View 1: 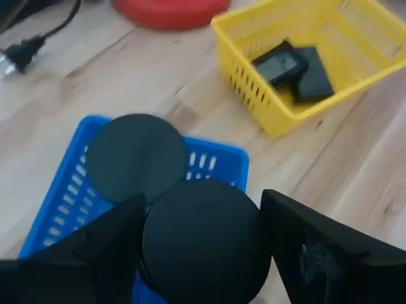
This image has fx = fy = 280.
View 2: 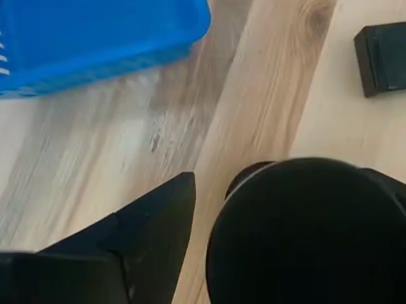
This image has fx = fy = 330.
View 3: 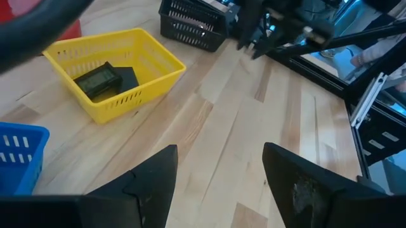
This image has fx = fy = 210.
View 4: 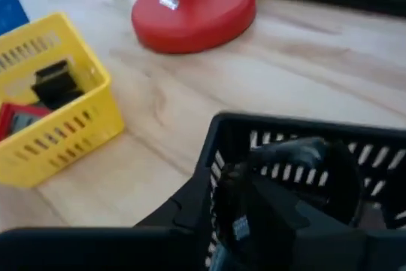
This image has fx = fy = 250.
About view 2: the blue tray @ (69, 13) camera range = 173 millimeters
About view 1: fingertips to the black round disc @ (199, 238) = 22 millimeters
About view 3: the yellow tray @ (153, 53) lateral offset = 96 millimeters to the left
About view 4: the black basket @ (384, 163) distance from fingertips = 78 millimeters
